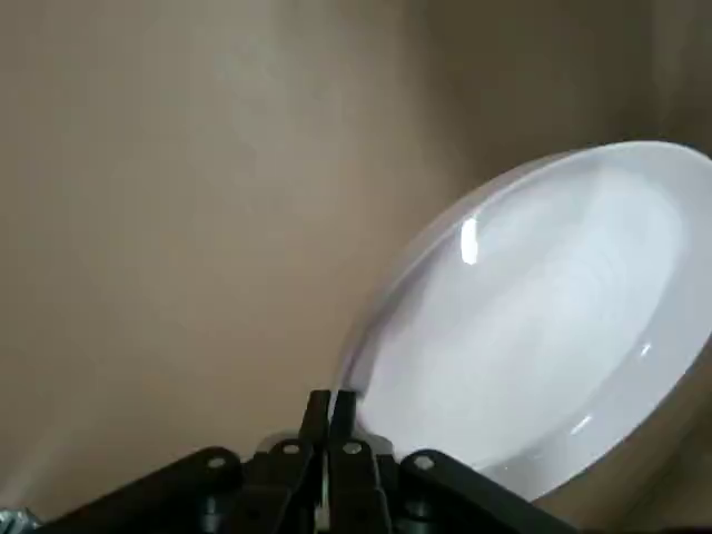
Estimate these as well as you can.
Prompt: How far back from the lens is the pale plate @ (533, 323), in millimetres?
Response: 198 millimetres

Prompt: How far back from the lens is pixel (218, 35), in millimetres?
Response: 271 millimetres

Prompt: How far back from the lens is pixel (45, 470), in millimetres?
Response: 543 millimetres

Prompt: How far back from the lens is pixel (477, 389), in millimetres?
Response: 208 millimetres

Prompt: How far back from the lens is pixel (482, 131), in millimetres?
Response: 311 millimetres

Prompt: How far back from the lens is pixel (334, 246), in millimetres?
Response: 375 millimetres

